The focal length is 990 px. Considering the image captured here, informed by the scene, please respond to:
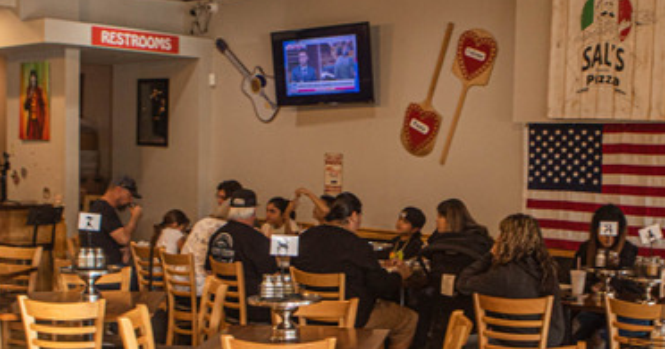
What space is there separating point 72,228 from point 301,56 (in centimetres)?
304

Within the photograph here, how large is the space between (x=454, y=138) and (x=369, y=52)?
123 centimetres

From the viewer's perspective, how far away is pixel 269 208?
32.3 ft

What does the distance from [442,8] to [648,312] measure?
425 centimetres

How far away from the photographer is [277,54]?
10148 millimetres

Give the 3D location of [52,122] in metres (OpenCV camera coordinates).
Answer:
(-2.96, -0.54, 10.89)

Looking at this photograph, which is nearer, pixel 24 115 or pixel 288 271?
pixel 288 271

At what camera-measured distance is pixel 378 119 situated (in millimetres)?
9493

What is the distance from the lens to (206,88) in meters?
11.2

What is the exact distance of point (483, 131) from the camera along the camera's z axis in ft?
28.1

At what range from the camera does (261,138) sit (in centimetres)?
1062

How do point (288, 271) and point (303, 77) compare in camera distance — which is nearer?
point (288, 271)

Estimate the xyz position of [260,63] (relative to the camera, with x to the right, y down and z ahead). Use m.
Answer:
(-0.75, -1.16, 10.61)

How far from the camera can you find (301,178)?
10241mm

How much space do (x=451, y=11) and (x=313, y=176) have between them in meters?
2.32

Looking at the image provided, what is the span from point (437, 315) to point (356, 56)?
9.97 feet

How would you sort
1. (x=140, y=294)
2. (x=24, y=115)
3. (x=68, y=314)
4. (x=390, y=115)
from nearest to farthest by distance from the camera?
(x=68, y=314)
(x=140, y=294)
(x=390, y=115)
(x=24, y=115)

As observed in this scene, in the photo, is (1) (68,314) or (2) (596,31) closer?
(1) (68,314)

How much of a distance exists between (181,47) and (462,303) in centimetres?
517

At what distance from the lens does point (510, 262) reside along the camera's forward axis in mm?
5784

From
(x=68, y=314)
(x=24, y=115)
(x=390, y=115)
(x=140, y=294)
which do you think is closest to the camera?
(x=68, y=314)

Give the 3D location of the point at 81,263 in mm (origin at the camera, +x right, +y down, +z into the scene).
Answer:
(-1490, 539, 6029)

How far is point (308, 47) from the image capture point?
9.87 meters
